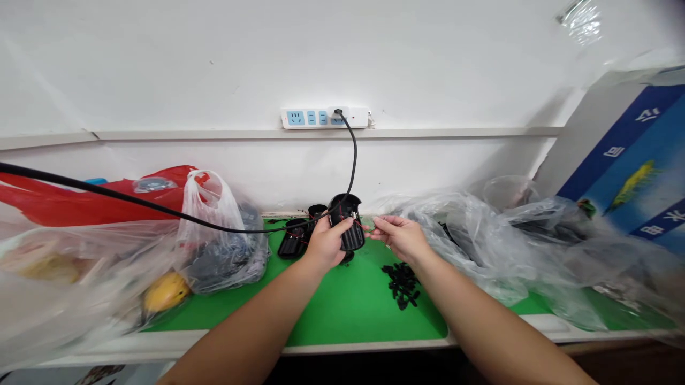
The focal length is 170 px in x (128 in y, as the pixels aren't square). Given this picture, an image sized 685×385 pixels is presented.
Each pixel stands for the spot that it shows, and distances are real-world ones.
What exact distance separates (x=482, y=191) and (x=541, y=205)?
0.182 meters

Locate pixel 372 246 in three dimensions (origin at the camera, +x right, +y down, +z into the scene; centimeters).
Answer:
(6.6, 18.3, 43.5)

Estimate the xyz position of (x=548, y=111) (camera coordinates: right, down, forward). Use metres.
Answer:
(0.475, -0.254, 0.396)

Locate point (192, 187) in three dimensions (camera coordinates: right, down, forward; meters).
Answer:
(-0.275, -0.012, 0.301)

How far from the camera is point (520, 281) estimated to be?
29.8 cm

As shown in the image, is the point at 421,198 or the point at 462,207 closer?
the point at 462,207

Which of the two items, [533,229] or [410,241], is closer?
[410,241]

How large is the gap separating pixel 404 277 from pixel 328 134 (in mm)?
444

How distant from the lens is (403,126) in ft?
1.292

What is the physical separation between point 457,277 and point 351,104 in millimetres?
474

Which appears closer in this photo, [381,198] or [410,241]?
[410,241]

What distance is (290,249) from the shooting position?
397mm

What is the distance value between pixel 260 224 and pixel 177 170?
0.279m

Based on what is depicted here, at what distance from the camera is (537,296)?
0.999ft

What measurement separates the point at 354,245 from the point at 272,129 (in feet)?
1.232

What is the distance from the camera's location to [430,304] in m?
0.300

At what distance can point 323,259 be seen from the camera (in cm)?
26.8

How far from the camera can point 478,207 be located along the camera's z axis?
404 mm

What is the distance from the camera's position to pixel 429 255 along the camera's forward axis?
0.907 feet

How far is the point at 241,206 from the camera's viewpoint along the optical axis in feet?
1.416

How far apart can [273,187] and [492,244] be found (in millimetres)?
564
